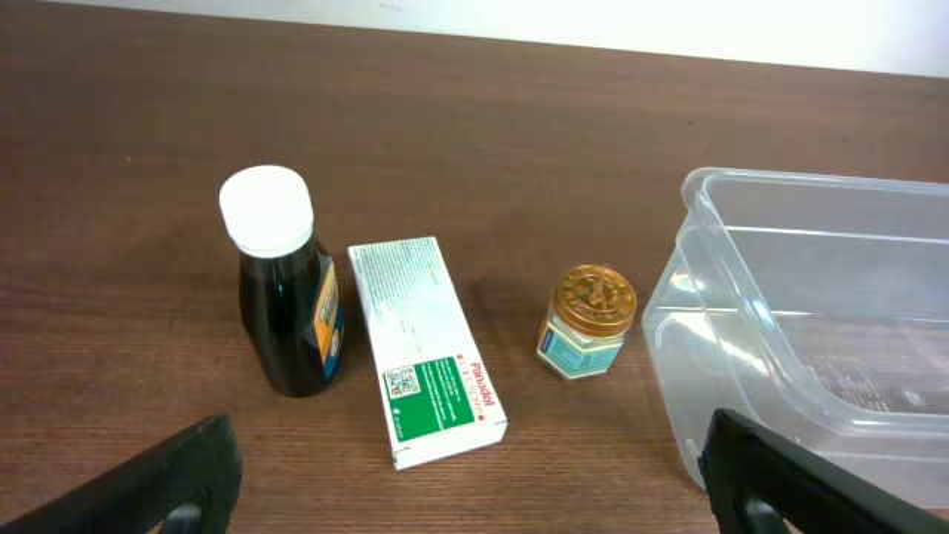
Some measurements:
**Looking at the picture, what's the actual width of the white cap seen at (264, 195)?**
The width across the white cap seen at (264, 195) works out to 3.0 cm.

**How much does the small gold-lidded jar seen at (590, 310) measure along its longest side?**
End to end, the small gold-lidded jar seen at (590, 310) spans about 6.2 cm.

**teleop here, will the box seen at (447, 420) fit between the pads at 7.3 cm open?**
Yes.

**2 cm: is the small gold-lidded jar seen at (590, 310) wider than that?**
Yes.

